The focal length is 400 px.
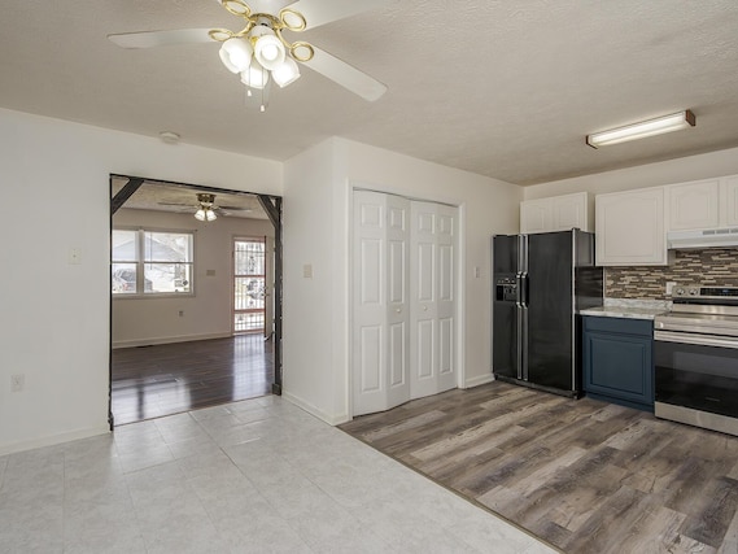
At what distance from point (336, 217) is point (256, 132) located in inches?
37.0

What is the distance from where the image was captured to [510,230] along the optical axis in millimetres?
4995

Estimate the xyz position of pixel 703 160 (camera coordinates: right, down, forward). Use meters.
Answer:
(3.15, -1.10, 3.87)

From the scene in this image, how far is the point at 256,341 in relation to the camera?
7.16m

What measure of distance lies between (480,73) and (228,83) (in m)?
1.48

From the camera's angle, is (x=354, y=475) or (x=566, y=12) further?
(x=354, y=475)

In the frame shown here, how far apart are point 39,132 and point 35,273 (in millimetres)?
1027

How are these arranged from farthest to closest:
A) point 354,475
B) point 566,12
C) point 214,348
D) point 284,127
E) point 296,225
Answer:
point 214,348 → point 296,225 → point 284,127 → point 354,475 → point 566,12

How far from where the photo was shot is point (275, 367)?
13.6ft

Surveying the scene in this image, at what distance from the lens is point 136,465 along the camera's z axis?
2550mm

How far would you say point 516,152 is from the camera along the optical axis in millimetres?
3770

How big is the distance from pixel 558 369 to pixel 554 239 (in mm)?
1340

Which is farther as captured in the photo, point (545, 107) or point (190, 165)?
point (190, 165)

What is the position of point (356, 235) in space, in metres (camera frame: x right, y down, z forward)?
(-0.12, -0.36, 3.45)

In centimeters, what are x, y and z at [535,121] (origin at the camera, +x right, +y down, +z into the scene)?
(123, -116, 301)

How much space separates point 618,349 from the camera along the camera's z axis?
3.85m

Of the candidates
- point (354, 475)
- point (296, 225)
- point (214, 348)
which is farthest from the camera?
point (214, 348)

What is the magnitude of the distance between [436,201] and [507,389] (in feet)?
7.18

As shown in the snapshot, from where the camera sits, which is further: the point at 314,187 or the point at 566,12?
the point at 314,187

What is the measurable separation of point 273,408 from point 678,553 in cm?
294

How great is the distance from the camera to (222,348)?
6.47 m

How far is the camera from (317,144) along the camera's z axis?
11.5 ft

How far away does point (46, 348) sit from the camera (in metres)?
2.82
